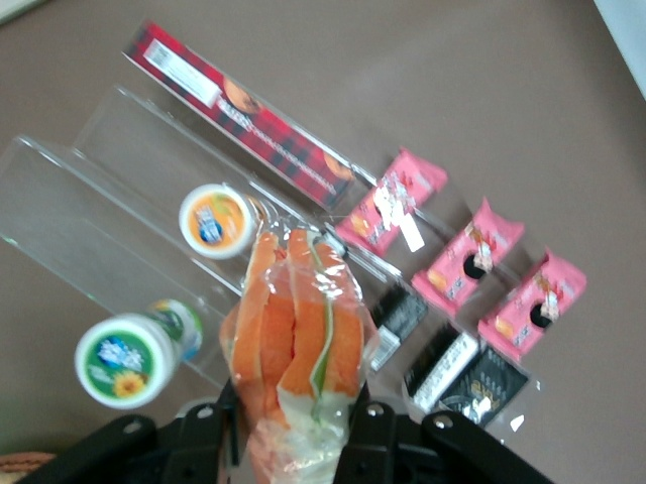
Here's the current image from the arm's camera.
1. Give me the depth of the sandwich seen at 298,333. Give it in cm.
13.1 centimeters
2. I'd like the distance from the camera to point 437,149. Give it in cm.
46.9 centimeters
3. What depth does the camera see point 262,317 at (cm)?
13.8 centimeters
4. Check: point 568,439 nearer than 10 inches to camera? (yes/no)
no
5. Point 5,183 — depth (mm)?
352 millimeters
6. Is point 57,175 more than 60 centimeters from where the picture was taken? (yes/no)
no
